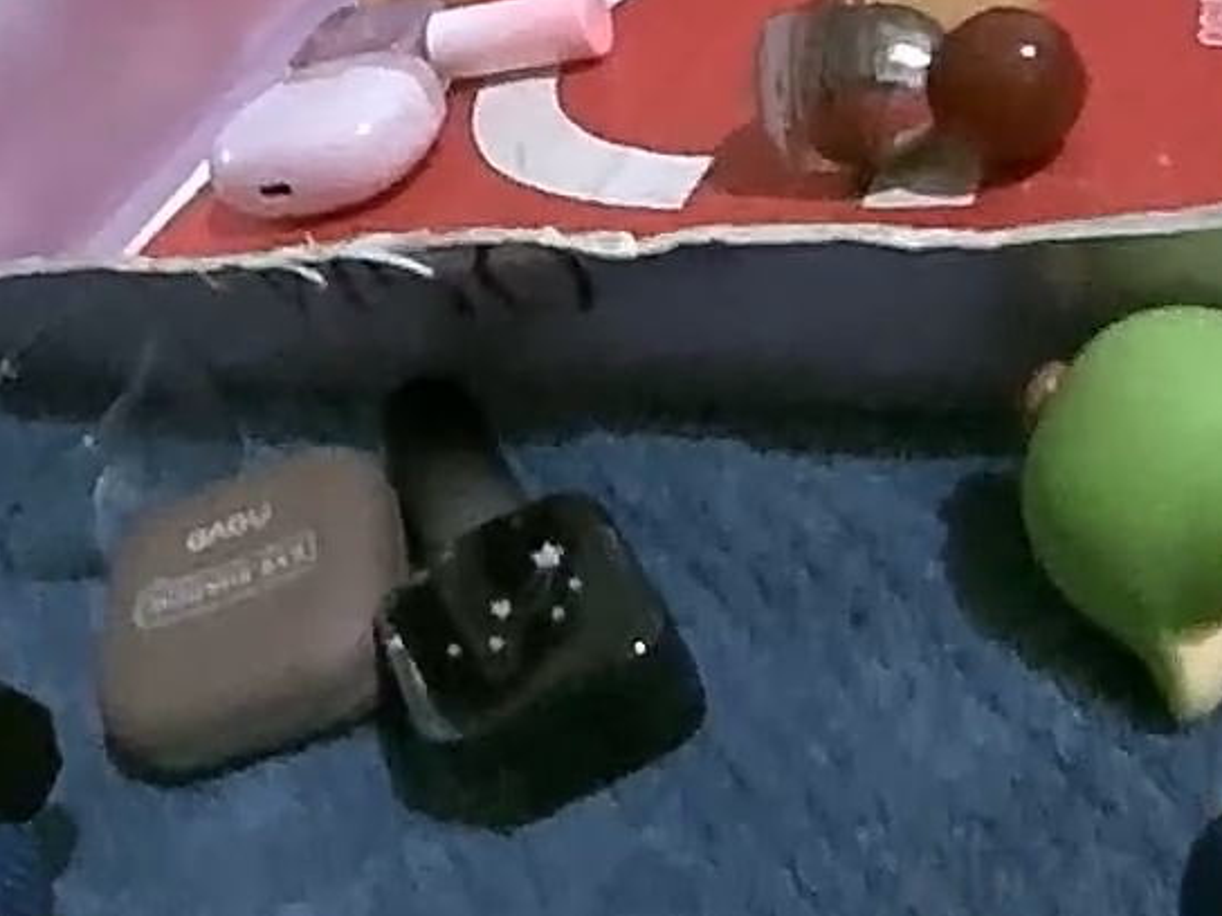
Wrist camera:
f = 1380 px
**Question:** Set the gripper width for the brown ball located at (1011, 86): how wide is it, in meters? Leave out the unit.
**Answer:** 0.03

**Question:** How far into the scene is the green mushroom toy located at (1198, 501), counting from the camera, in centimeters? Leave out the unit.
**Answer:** 13

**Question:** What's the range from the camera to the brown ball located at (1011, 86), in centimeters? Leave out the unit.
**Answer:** 22

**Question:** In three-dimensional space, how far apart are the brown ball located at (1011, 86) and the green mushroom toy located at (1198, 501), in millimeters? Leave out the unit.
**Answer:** 104

